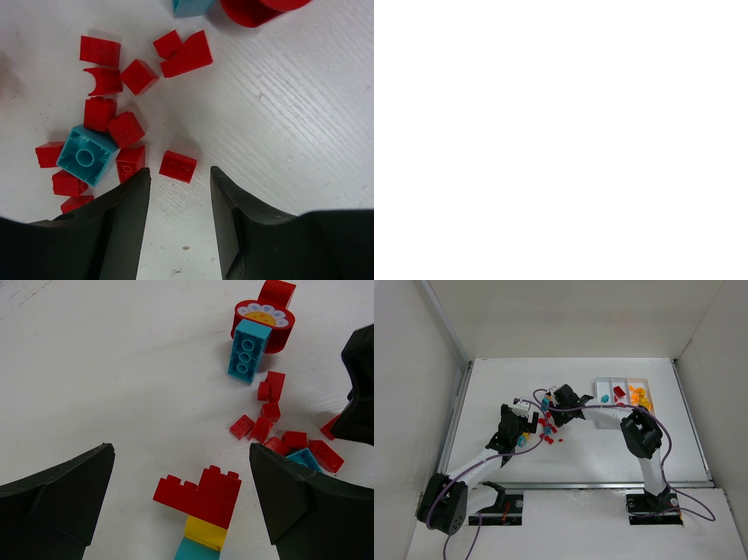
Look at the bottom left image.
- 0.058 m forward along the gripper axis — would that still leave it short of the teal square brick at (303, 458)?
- no
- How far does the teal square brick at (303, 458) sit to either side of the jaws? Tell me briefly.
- Approximately 0.115 m right.
